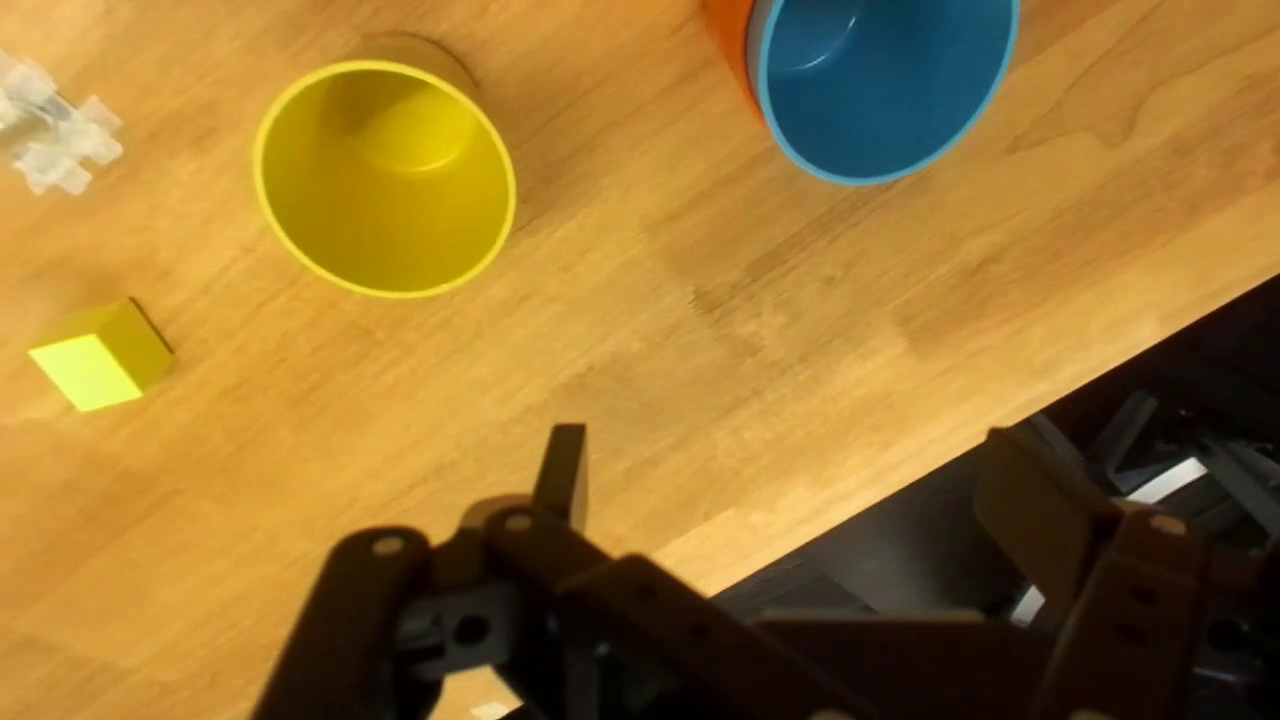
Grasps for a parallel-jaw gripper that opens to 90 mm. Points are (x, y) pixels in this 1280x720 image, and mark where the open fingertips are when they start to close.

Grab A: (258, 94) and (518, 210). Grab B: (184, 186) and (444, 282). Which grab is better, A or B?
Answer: A

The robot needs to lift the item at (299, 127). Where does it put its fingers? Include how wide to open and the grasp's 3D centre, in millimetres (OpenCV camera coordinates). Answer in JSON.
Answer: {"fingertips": [[254, 110], [524, 195]], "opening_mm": 90, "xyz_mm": [-84, -72, 252]}

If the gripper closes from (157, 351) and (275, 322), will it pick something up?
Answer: No

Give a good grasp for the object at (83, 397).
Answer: [[31, 373], [195, 314]]

